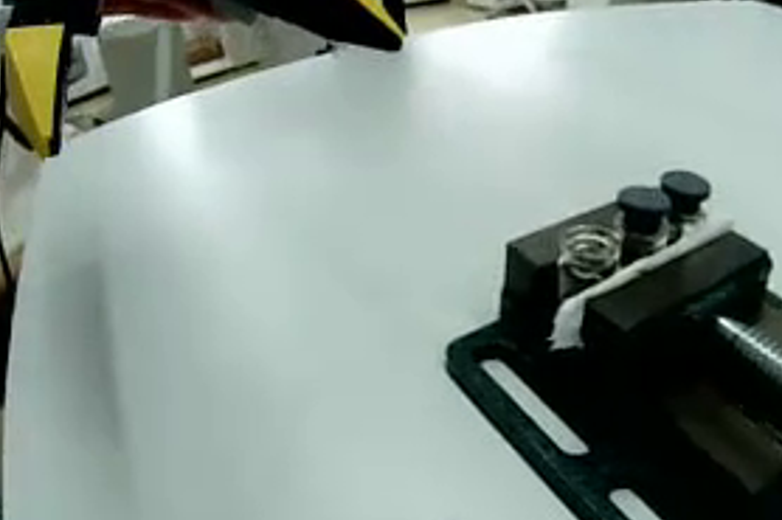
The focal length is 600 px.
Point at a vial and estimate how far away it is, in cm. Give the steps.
Position in the image: (639, 200)
Endpoints: (642, 186), (642, 257)
Apparent span = 257 − 186 = 71 px
Physical span ≈ 2.4 cm
Depth = focal length × physical span ÷ apparent span = 600 × 2.4 ÷ 71 = 20.3 cm
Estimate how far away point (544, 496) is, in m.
0.173
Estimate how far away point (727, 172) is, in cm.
33.2
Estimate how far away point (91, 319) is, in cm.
26.5
